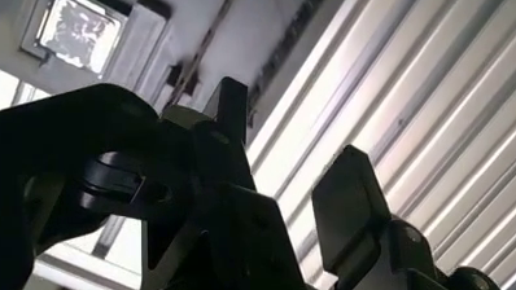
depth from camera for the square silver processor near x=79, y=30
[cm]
25.2 cm
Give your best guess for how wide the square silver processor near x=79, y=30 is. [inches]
1.4 in
